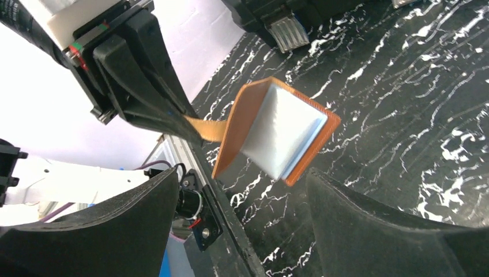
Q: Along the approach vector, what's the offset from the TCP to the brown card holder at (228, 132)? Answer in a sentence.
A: The along-axis distance from the fingertips to the brown card holder at (228, 132) works out to 7.3 cm.
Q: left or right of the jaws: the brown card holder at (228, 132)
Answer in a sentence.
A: Aligning the TCP with the brown card holder at (228, 132) requires a shift to the left.
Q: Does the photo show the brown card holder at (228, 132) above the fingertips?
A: Yes.
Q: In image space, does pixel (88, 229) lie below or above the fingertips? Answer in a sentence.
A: In the shot, pixel (88, 229) is below the fingertips.
